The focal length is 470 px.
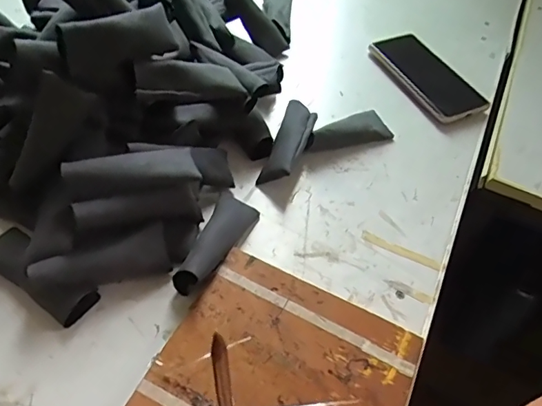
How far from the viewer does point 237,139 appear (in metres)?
0.49

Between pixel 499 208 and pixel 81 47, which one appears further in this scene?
pixel 499 208

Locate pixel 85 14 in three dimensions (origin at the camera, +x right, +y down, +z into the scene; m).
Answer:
(-0.162, -0.165, 0.414)

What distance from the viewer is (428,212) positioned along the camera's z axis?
0.47 meters

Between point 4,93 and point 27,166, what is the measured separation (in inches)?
2.67

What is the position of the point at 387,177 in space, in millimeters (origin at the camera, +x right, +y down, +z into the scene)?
(122, -27, 493)

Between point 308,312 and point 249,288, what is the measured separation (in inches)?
2.07

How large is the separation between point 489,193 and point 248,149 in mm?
266

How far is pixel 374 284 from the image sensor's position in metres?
0.42

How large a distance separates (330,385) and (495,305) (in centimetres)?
59.3

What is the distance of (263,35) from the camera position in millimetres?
611

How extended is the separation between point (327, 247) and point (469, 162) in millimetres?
203

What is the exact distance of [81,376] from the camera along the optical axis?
0.35 metres

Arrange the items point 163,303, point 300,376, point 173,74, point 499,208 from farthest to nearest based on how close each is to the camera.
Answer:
1. point 499,208
2. point 173,74
3. point 163,303
4. point 300,376

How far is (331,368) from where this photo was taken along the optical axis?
35.7 centimetres

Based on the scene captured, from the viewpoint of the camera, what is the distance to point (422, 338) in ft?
1.25

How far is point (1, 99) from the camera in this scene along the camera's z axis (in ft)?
1.32

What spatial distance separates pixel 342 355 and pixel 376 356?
2.7 cm

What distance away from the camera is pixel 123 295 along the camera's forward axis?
0.39 metres

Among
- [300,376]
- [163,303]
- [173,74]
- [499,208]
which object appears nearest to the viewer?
[300,376]

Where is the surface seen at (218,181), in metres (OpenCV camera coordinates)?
(-0.051, -0.021, 0.452)

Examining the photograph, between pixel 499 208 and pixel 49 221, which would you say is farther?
pixel 499 208
